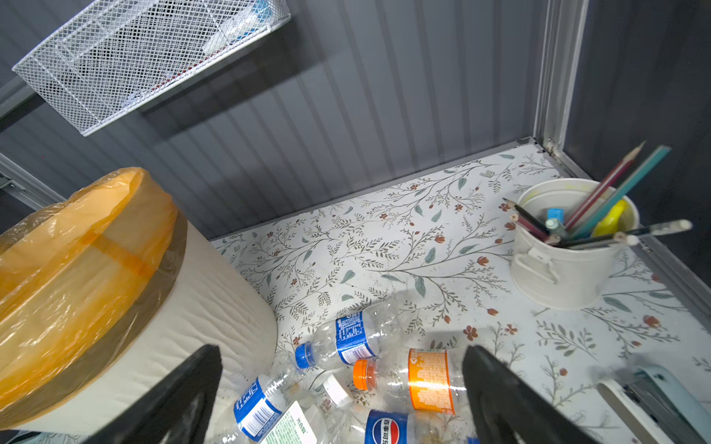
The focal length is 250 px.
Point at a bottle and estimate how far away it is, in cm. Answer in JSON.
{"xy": [351, 338], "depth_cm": 31.9}
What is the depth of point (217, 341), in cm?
31.0
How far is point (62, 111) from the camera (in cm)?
39.5
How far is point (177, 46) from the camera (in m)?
0.36
